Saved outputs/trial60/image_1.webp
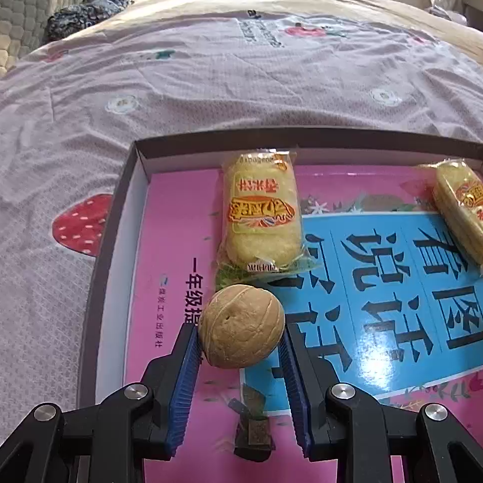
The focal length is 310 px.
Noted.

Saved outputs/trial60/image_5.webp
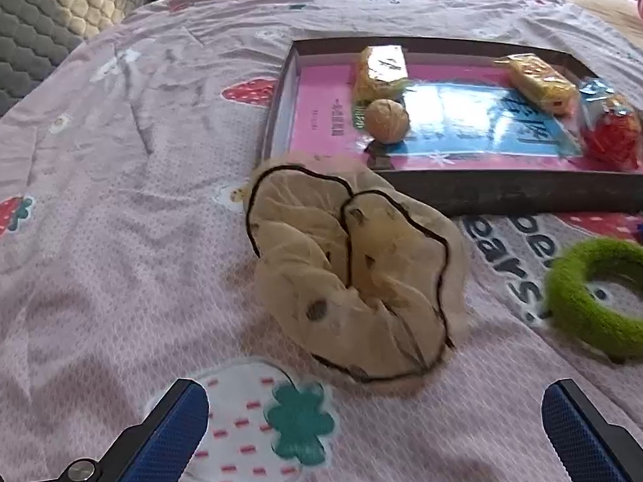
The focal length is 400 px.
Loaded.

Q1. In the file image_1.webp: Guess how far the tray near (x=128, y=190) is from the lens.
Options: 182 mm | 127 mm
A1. 182 mm

